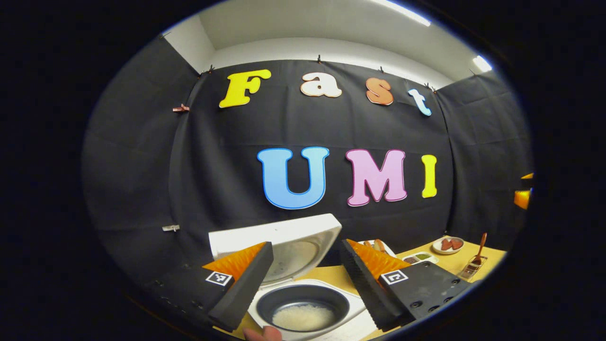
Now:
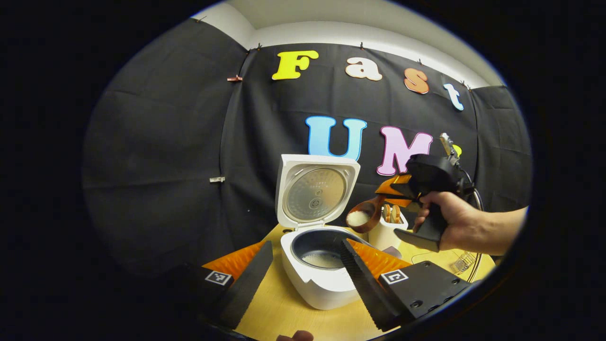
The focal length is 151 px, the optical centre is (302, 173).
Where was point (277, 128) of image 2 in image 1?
[226, 166]
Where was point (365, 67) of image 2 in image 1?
[323, 82]
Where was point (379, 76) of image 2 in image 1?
[339, 92]
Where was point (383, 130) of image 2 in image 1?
[349, 154]
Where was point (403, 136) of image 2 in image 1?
[372, 158]
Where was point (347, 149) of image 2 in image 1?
[309, 184]
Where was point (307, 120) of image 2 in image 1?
[259, 155]
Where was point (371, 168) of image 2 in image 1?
[341, 201]
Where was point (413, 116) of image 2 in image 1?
[380, 132]
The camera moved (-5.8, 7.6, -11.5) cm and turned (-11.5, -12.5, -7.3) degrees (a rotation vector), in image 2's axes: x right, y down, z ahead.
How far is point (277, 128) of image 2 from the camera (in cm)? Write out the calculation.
In image 1: (226, 166)
Lens distortion: too large to triangulate
Depth ≈ 80.4 cm
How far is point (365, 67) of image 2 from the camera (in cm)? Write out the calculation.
In image 1: (323, 82)
Lens distortion: too large to triangulate
Depth ≈ 66.7 cm
